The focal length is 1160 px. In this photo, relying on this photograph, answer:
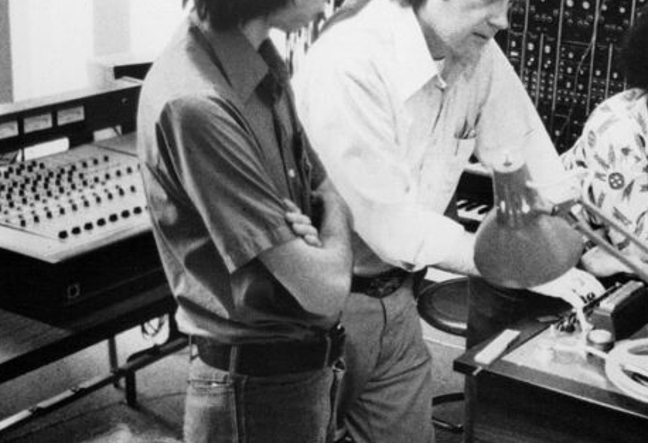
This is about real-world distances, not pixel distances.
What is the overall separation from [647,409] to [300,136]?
737 millimetres

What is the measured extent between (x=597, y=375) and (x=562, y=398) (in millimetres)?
77

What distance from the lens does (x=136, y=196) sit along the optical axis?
7.79ft

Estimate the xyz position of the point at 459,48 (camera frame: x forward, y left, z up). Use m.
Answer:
(2.21, -0.26, 0.32)

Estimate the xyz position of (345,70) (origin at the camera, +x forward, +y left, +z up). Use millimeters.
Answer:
(2083, -41, 264)

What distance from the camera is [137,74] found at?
2.61 meters

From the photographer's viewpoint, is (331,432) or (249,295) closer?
(249,295)

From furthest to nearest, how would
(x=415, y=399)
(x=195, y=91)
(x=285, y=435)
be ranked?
(x=415, y=399) → (x=285, y=435) → (x=195, y=91)

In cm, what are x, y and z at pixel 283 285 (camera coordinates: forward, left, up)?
(175, 6, -9)

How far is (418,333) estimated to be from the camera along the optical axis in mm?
2275

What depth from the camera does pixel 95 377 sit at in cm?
345

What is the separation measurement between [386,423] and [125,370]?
1.21m

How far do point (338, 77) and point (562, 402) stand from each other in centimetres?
77

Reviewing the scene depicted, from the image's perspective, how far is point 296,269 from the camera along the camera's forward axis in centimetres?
172

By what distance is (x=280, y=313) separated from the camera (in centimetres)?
183

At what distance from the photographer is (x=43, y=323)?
84.7 inches

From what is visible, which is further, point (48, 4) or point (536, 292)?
point (536, 292)

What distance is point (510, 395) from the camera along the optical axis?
1612mm

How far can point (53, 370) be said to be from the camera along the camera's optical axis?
3.52 meters

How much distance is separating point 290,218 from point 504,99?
85 centimetres

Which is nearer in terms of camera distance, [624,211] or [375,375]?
[375,375]

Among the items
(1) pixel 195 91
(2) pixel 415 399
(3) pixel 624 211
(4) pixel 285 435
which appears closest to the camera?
(1) pixel 195 91

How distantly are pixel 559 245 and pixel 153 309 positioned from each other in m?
1.09
